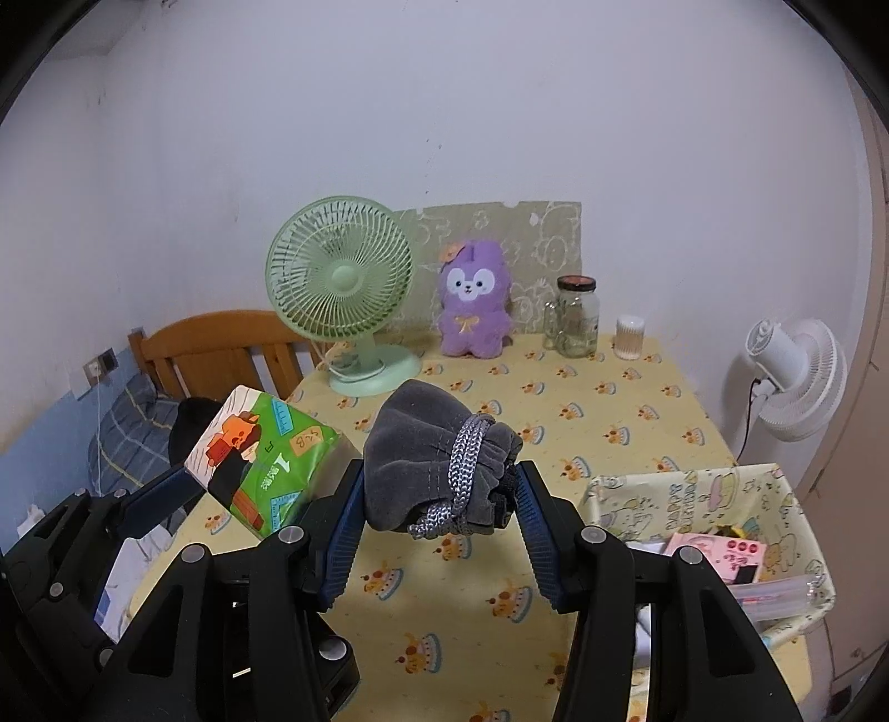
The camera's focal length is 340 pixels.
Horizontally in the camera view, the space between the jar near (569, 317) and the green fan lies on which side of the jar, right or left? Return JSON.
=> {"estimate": "left"}
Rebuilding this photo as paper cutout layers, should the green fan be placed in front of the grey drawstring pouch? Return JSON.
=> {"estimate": "no"}
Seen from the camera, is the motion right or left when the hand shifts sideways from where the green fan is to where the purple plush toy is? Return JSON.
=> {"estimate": "right"}
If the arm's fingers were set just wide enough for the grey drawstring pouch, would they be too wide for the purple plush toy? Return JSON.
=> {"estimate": "no"}
